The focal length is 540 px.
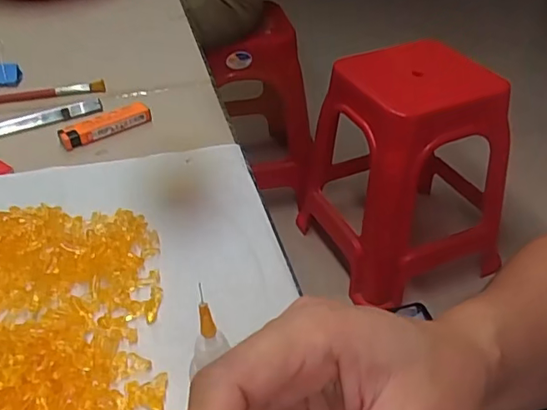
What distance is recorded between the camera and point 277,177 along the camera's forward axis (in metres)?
1.40

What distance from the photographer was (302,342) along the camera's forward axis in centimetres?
15.1

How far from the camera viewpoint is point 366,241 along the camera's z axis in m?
1.15

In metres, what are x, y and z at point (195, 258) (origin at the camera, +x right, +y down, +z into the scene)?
(-0.051, 0.036, 0.356)

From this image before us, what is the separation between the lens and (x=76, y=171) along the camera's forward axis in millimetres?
435

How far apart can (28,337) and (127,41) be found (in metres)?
0.67

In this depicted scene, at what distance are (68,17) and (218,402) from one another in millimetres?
801

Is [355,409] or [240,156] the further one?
[240,156]

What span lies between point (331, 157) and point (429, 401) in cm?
122.4

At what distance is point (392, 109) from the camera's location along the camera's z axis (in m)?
0.99

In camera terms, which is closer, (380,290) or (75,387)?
(75,387)

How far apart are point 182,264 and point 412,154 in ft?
2.44

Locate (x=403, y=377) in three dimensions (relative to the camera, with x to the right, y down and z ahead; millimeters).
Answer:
(38, 51, 159)

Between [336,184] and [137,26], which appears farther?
[336,184]

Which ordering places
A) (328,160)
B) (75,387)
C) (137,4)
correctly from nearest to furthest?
1. (75,387)
2. (137,4)
3. (328,160)

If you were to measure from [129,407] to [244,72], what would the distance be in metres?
1.07

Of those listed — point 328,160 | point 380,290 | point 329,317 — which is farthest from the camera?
point 328,160

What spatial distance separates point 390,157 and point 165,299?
0.78 meters

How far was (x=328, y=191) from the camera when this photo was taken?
1.44 m

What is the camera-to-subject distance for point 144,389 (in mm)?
280

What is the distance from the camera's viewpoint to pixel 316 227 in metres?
1.38

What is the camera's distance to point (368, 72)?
1.06m

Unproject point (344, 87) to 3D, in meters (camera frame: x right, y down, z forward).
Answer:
(0.144, -0.238, 1.088)
